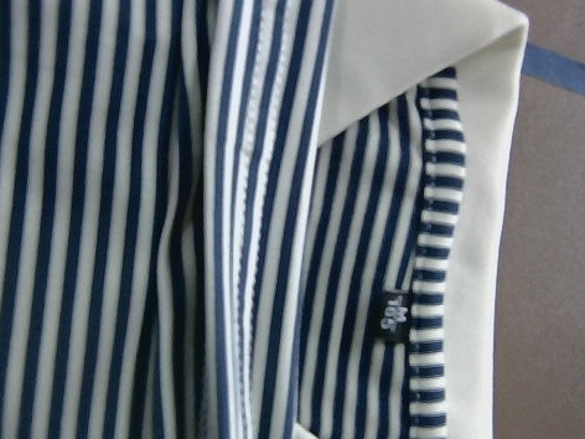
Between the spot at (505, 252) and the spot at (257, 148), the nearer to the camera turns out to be the spot at (257, 148).
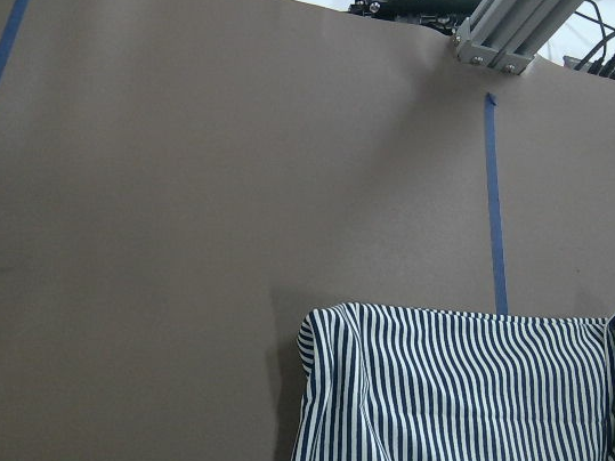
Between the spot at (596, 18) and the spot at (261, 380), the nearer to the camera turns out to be the spot at (261, 380).
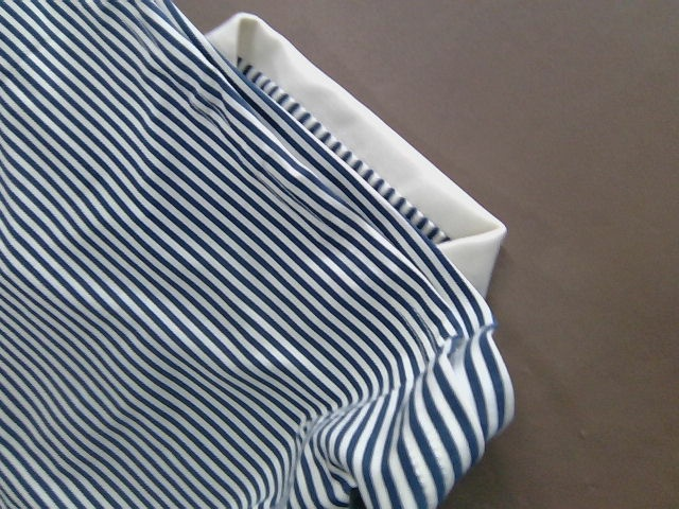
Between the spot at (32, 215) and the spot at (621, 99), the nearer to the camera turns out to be the spot at (621, 99).
